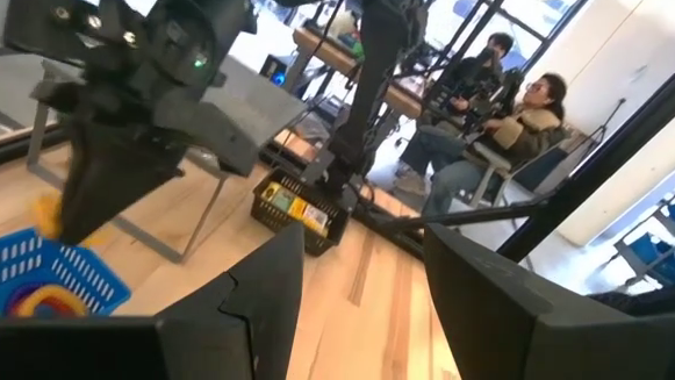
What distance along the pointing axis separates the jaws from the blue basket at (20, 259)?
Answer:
206 mm from the fingertips.
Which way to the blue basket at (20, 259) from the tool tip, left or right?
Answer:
From what I can see, left.
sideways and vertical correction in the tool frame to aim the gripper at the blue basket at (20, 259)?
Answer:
You'd move 307 mm to the left and 141 mm down.
